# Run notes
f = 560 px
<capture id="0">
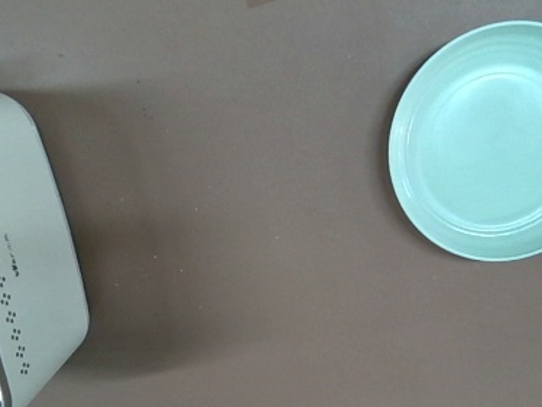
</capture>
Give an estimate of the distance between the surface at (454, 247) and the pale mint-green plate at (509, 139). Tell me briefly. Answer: Somewhere around 104 mm.
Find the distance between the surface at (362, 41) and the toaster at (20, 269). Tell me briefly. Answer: Straight line: 327 mm.
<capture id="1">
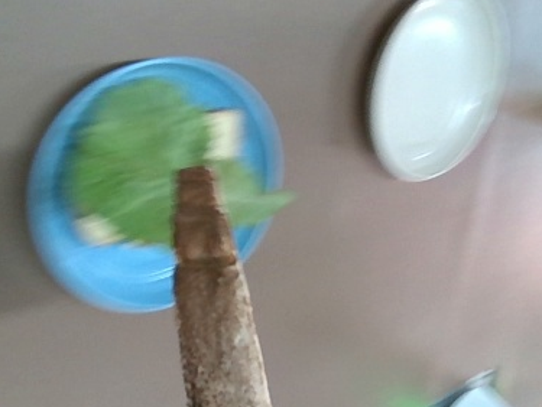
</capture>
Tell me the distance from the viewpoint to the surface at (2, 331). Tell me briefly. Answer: Looks like 412 mm.
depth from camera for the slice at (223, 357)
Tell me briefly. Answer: It's about 122 mm away.
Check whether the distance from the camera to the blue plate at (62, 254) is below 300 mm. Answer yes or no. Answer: No
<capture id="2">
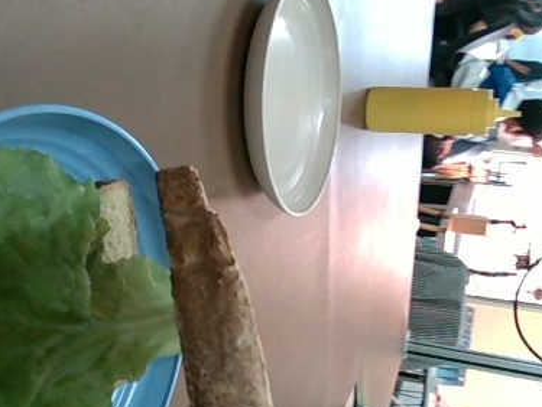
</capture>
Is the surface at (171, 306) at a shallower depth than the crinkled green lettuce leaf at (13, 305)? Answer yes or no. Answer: No
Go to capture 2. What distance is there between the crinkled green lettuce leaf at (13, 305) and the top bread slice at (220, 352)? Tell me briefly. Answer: Close to 115 mm.
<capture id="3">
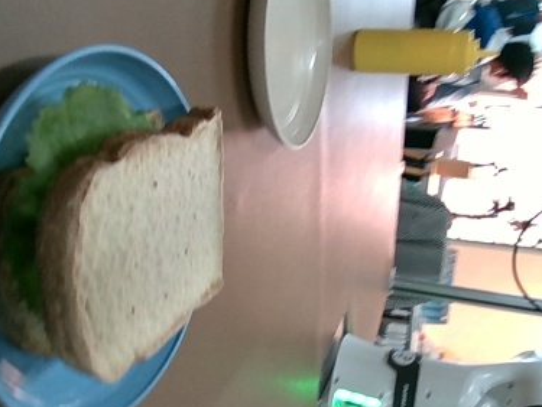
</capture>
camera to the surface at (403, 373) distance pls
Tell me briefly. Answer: About 932 mm.
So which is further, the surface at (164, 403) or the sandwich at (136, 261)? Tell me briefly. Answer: The surface at (164, 403) is the farther one.
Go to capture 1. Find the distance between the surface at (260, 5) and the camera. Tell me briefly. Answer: 465 mm.
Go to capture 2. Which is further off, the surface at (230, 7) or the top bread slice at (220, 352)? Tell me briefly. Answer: It would be the surface at (230, 7).
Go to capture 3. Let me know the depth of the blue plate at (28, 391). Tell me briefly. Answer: 264 mm.
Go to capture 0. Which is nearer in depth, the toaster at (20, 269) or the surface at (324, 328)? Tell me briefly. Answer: Pretty sure it's the toaster at (20, 269).
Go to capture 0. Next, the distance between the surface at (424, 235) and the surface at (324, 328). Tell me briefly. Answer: That's roughly 130 mm.
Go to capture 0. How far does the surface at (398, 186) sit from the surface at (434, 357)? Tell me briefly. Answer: Just about 177 mm.
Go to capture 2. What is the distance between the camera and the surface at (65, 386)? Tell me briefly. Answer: Maybe 227 mm.
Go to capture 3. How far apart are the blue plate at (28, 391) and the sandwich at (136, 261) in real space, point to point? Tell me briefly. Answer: 90 mm
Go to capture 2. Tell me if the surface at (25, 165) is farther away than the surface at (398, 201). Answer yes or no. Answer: No
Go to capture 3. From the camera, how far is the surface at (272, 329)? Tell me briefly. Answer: Estimated at 645 mm.
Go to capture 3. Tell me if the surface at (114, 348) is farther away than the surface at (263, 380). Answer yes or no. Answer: No
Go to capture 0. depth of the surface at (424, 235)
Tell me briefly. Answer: It's about 493 mm away.
